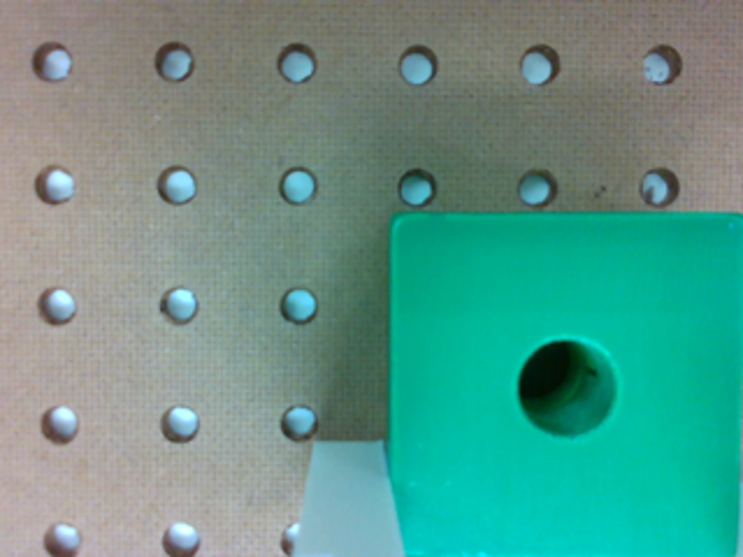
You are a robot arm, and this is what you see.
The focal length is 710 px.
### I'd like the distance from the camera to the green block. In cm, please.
14.1 centimetres.

